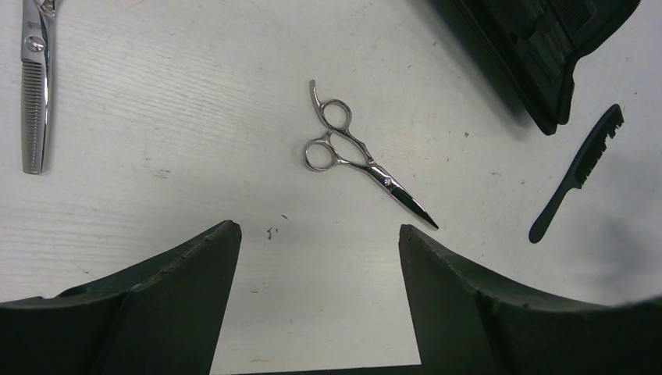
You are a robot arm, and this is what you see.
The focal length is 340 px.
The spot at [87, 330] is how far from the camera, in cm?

approximately 5.8 cm

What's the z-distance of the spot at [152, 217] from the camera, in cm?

approximately 21.7 cm

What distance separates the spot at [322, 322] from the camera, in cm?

approximately 27.4 cm

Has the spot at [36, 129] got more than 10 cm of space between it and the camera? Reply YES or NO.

YES

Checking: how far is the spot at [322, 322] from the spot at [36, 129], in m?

approximately 0.229 m

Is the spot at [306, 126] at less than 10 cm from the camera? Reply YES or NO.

NO

